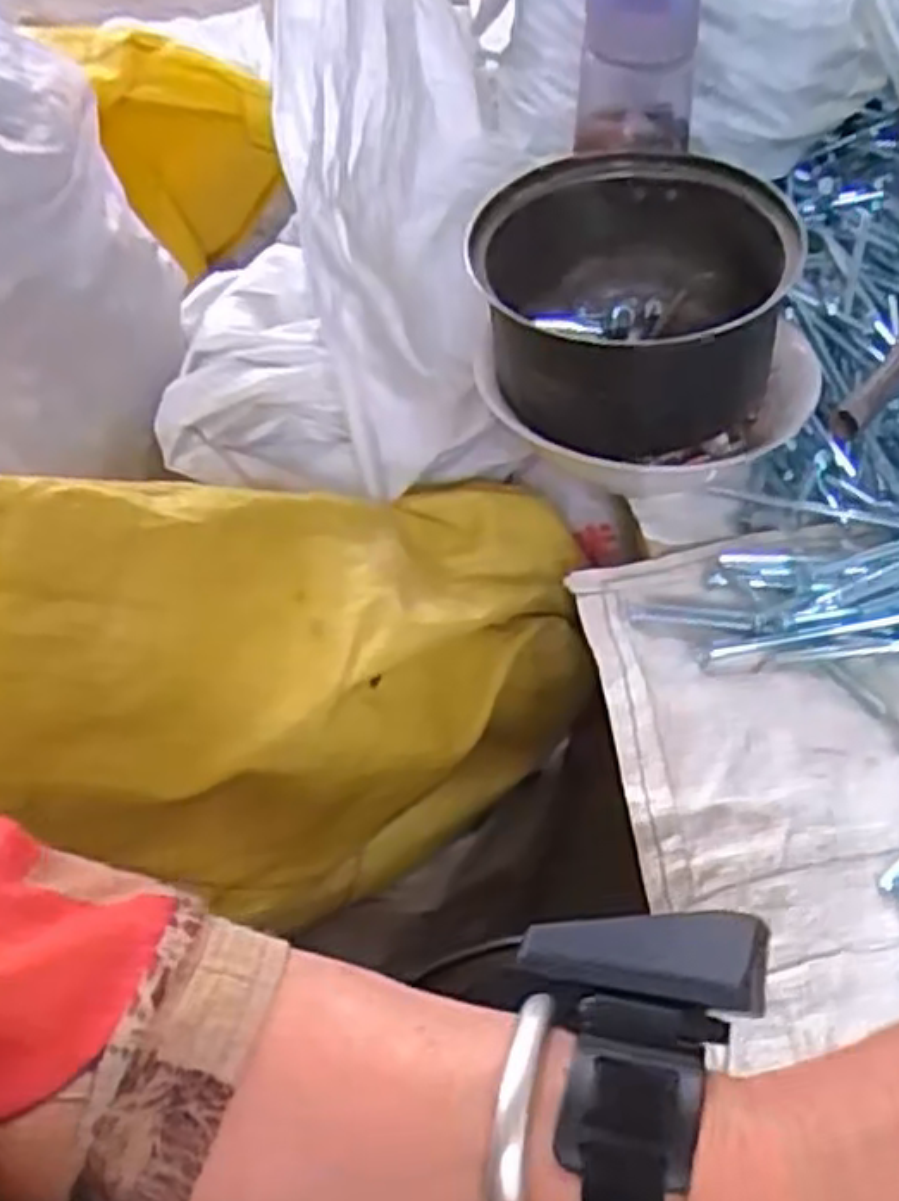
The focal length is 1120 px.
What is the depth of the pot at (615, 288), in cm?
61.7
